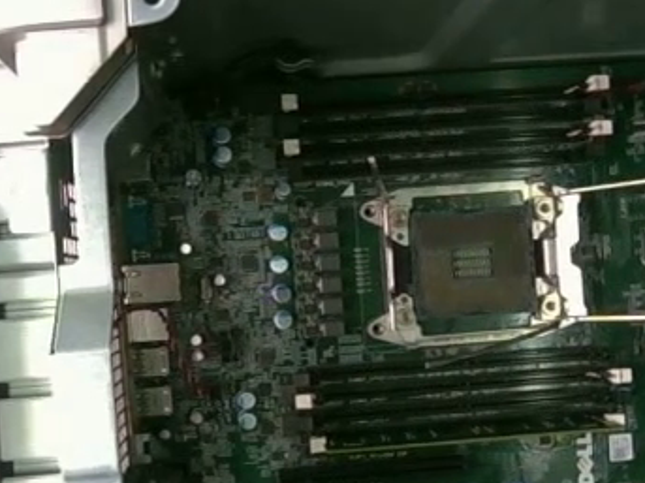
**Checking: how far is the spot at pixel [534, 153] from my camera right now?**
0.37 m.

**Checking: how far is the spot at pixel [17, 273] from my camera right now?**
0.36 m.

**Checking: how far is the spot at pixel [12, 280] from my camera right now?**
0.36 m.

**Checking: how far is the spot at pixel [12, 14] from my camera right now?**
0.20 m.

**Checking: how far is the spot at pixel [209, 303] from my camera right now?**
0.35 m.

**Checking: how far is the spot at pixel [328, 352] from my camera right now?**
0.35 m.

